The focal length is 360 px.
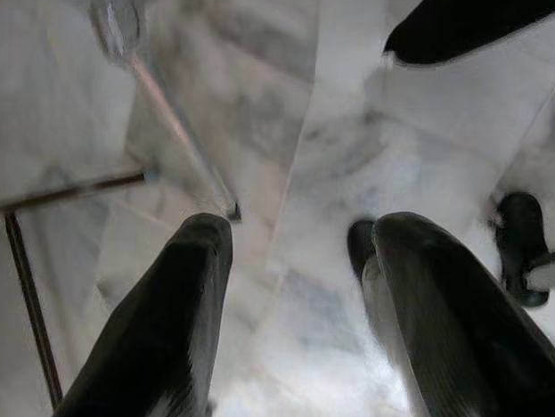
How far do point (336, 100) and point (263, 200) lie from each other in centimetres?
21.4

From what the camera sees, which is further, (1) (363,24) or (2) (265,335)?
(2) (265,335)

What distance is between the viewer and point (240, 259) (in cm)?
65.9

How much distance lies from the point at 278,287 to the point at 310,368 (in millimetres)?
163

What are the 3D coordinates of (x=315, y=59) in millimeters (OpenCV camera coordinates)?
(65, -254, 614)

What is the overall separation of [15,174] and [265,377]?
635mm

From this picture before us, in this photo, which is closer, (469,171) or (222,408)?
(469,171)

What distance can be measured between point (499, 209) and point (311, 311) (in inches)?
14.46

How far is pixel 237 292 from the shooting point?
0.665 metres

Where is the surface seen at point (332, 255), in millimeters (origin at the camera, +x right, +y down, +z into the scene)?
(98, 83, 640)

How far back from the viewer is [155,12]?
63.7cm

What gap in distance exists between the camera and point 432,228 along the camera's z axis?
0.304ft

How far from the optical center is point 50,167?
0.707 m

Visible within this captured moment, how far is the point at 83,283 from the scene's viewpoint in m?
0.708

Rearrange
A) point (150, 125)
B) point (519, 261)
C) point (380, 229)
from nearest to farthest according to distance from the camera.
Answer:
point (380, 229) < point (519, 261) < point (150, 125)

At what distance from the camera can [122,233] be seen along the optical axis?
2.247 ft

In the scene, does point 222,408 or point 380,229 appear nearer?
point 380,229

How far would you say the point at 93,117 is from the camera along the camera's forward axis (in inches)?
26.68

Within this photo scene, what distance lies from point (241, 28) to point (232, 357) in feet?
1.944

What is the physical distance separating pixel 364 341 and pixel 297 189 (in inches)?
11.73

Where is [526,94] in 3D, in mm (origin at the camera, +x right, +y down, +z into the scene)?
(409, -187, 586)

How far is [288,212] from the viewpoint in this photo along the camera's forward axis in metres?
0.642

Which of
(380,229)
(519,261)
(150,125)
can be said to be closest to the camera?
(380,229)
